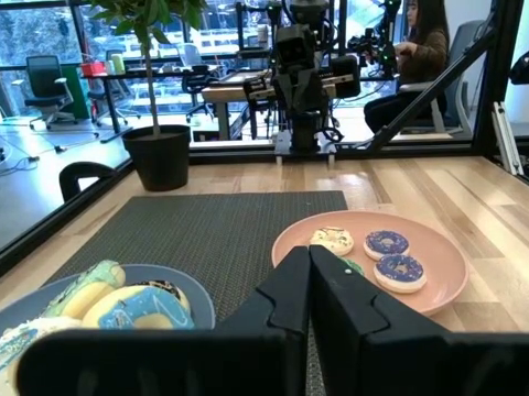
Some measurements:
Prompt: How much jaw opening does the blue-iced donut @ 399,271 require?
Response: approximately 45 millimeters

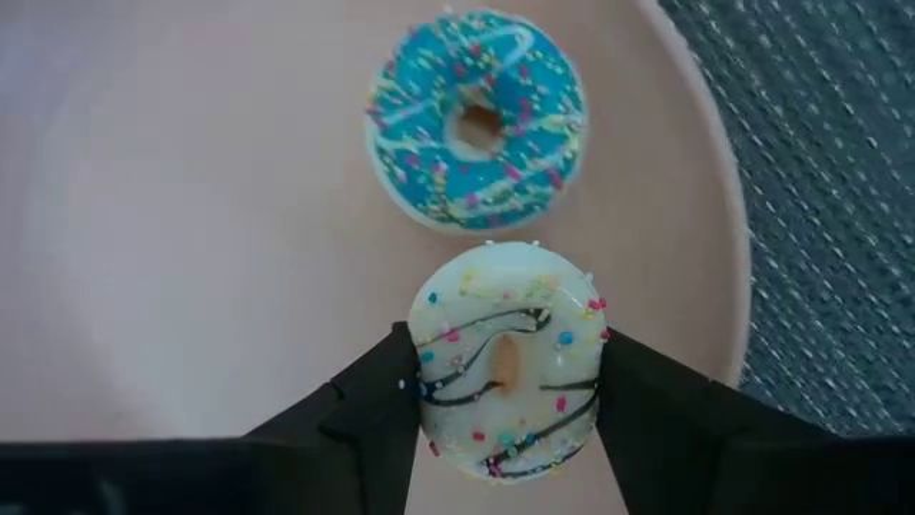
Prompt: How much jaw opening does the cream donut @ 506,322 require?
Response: approximately 36 millimeters

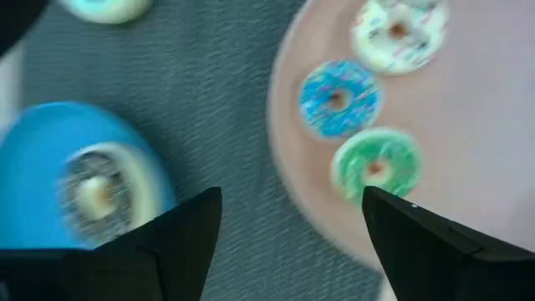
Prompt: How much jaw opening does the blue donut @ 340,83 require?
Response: approximately 40 millimeters

